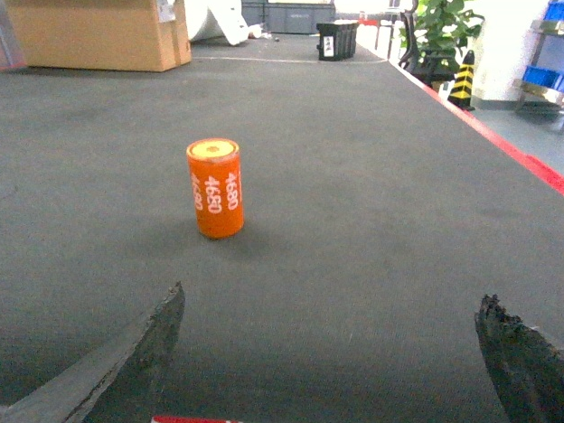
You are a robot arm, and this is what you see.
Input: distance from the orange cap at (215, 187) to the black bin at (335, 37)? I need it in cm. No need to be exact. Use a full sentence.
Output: Measured point to point, the orange cap at (215, 187) and the black bin at (335, 37) are 131 cm apart.
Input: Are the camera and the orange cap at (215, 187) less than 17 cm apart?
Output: no
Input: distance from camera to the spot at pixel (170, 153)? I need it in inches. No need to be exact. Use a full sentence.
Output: The distance from the camera to the spot at pixel (170, 153) is 21 in.
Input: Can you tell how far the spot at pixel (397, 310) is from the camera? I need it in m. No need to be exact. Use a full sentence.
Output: Looking through the camera, the spot at pixel (397, 310) is about 0.27 m away.
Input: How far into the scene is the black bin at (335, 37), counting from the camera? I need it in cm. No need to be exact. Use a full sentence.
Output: From where the picture was taken, the black bin at (335, 37) is about 141 cm away.
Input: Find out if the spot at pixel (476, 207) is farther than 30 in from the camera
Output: no
